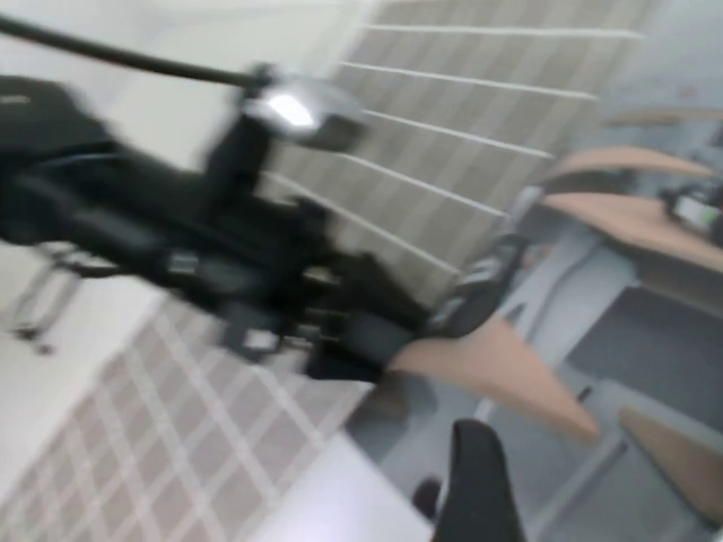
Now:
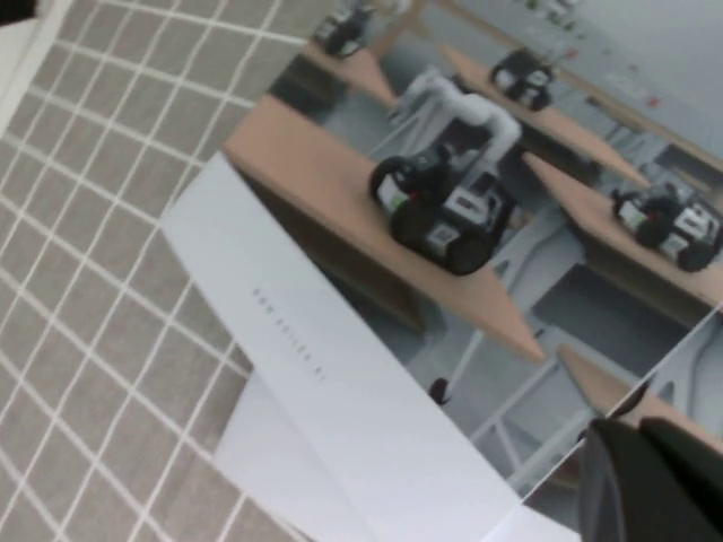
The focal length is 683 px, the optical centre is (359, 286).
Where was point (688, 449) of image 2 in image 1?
on the gripper
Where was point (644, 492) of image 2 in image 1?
on the gripper
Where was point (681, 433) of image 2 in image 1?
on the gripper
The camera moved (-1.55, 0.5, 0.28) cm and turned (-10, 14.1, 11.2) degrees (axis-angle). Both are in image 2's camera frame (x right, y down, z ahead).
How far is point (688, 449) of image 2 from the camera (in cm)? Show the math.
Match in image 1: it moves with the camera, so can't triangulate
Depth ≈ 10.2 cm
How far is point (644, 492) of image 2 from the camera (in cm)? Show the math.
Match in image 1: it moves with the camera, so can't triangulate
Depth ≈ 9.1 cm
